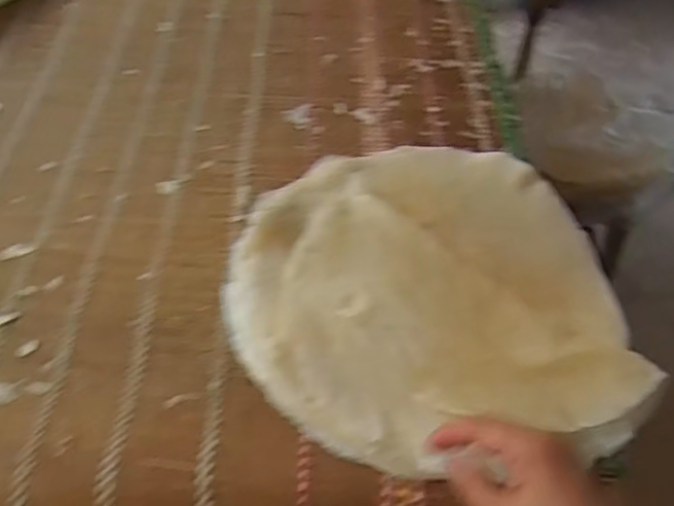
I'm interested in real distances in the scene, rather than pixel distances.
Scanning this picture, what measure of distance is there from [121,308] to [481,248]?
0.373 m

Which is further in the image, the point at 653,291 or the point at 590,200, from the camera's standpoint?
the point at 653,291

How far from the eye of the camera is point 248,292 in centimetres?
61.3

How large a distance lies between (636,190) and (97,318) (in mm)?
1152

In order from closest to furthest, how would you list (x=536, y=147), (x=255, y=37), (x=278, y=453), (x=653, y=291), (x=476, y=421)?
(x=476, y=421)
(x=278, y=453)
(x=255, y=37)
(x=536, y=147)
(x=653, y=291)

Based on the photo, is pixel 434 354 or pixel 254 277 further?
pixel 254 277

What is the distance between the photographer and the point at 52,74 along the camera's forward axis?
3.074 ft

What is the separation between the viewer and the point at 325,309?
588 mm

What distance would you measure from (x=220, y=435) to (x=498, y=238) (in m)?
0.342

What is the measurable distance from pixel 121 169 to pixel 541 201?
51.1cm

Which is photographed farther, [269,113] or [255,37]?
[255,37]

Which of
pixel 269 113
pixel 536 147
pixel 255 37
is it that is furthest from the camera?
pixel 536 147

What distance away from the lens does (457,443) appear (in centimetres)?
38.9

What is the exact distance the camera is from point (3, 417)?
563mm

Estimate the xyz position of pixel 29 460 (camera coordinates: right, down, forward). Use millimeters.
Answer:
(-257, 173, 524)

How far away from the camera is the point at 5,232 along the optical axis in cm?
71.9

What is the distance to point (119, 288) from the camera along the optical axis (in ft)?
2.140

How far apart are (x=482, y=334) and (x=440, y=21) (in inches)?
25.50

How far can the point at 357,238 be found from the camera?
630 mm

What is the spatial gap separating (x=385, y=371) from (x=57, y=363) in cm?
31.4

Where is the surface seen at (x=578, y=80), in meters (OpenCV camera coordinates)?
(0.591, -0.420, 1.514)

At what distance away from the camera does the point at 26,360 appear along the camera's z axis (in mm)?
602

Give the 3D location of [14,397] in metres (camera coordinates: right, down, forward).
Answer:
(-0.294, 0.132, 0.575)
